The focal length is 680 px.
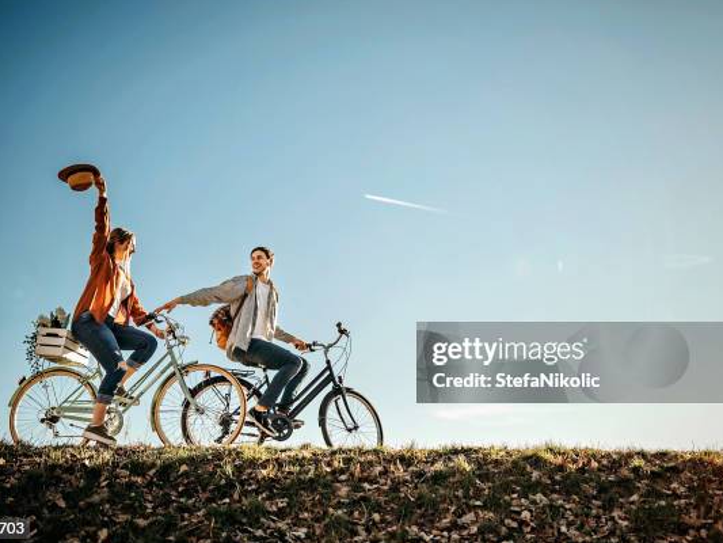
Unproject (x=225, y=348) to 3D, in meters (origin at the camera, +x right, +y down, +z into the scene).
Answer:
(-1.97, 1.11, 9.85)

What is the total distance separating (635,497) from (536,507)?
4.20 ft

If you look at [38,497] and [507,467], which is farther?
[507,467]

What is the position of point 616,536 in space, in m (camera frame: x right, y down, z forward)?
(2.84, 2.96, 7.73)

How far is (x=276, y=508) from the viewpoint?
309 inches

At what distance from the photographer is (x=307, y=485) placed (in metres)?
8.40

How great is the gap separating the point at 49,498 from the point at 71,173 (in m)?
4.39

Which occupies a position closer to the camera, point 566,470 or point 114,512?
point 114,512

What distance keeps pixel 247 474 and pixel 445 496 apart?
2455 millimetres

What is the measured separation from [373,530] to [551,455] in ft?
10.6

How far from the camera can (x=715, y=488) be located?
8.79 m

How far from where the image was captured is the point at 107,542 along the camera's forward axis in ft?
23.3

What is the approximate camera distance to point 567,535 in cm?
774

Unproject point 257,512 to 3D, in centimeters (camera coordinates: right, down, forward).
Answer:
(-119, 275, 777)

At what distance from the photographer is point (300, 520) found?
25.4ft

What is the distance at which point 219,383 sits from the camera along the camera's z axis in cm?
974

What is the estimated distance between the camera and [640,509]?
26.9 feet

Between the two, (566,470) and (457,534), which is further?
(566,470)

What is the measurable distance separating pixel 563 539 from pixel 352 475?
8.56ft

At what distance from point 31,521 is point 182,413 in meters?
2.64

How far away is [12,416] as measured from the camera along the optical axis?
9513 millimetres
